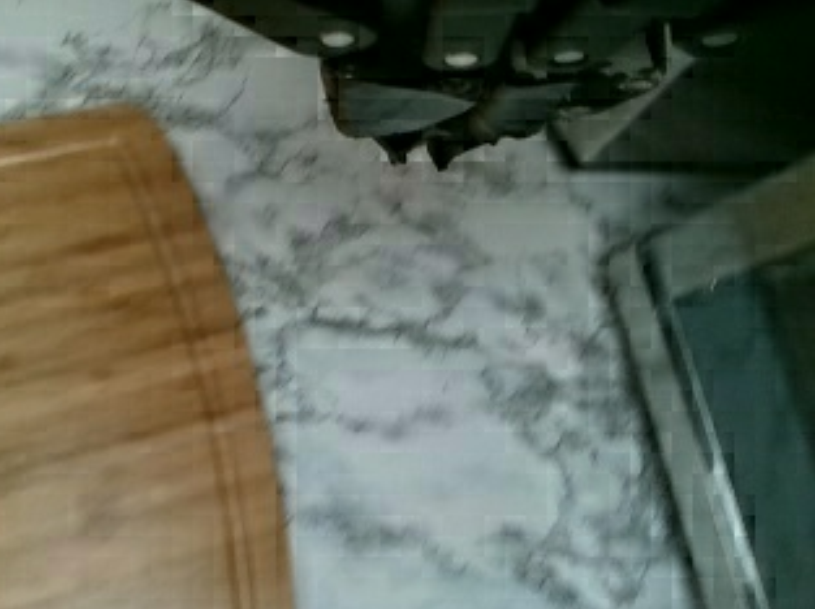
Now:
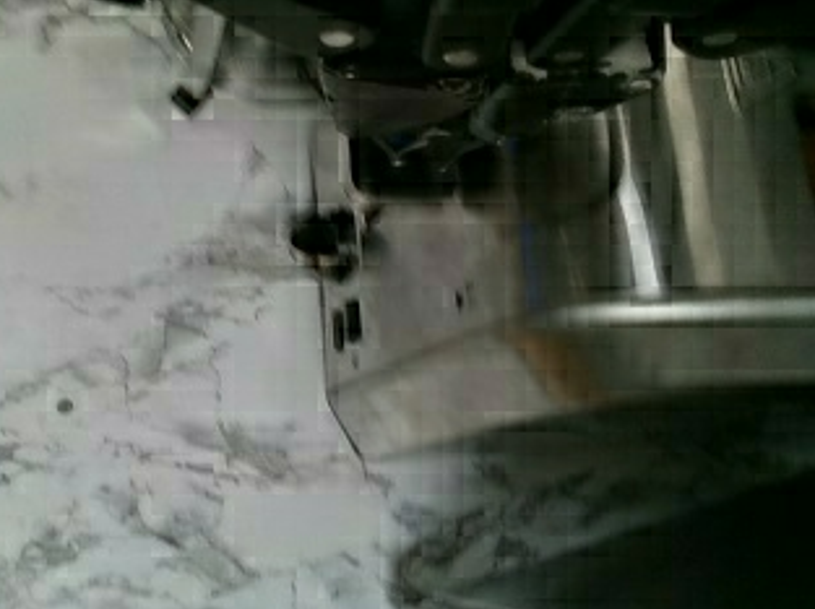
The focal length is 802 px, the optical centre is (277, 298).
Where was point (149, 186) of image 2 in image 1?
out of view
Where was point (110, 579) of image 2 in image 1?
[385, 253]
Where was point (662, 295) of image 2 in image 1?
out of view
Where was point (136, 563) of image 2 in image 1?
[403, 244]
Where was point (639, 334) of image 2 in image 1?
out of view
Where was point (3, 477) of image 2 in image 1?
[308, 177]
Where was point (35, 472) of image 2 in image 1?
[329, 174]
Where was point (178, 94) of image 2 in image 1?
out of view
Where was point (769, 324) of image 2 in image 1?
out of view
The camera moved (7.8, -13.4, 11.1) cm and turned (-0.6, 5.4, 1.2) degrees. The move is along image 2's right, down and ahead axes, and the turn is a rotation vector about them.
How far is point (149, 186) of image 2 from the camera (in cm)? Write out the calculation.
Same point in image 1: out of view, so can't triangulate
Depth ≈ 34.0 cm
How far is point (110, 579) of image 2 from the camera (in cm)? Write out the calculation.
Same point in image 1: (385, 253)
Lens distortion: small
With the camera's turn undone = (385, 253) rotated by (0.6, -5.4, -1.2) degrees = (308, 244)
Disparity in y = 244 - 579 = -335 px
Pixels from centre = 244 - 298 = -54 px
Depth = (focal length * move down - pixels from centre * move ahead) / disparity = (802 * (-13.4) - (-54) * 11.1) / (-335) = (-10746.8 - (-599.4)) / (-335) = -10147.4 / (-335) = 30.3 cm
